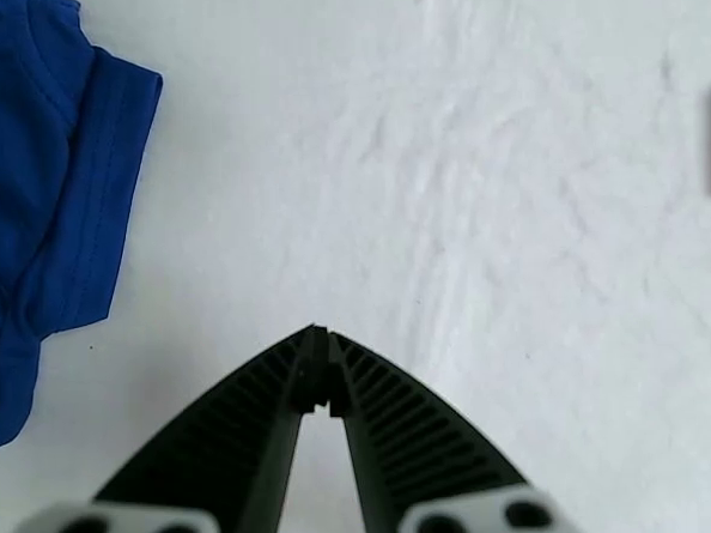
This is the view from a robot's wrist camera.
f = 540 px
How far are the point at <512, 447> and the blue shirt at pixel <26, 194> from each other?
The direct distance between the point at <512, 447> and the blue shirt at pixel <26, 194> works out to 21.2 cm.
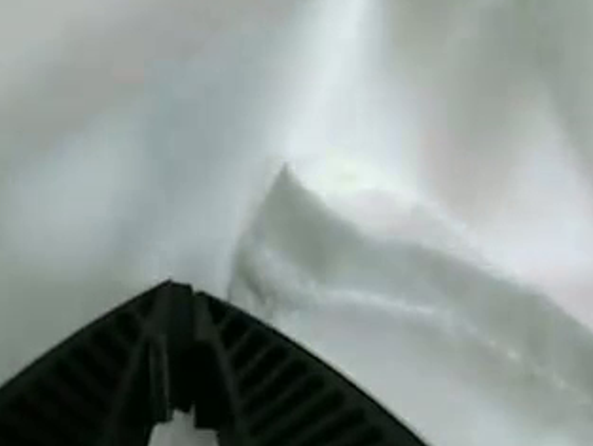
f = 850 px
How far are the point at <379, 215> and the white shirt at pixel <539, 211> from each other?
The direct distance between the point at <379, 215> and the white shirt at pixel <539, 211> works out to 2.8 cm.
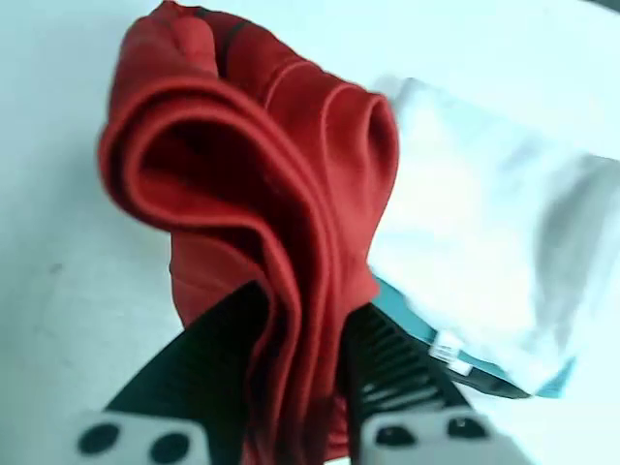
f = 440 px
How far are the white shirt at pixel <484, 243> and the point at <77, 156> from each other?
The direct distance between the white shirt at pixel <484, 243> and the point at <77, 156> works out to 25.6 cm.
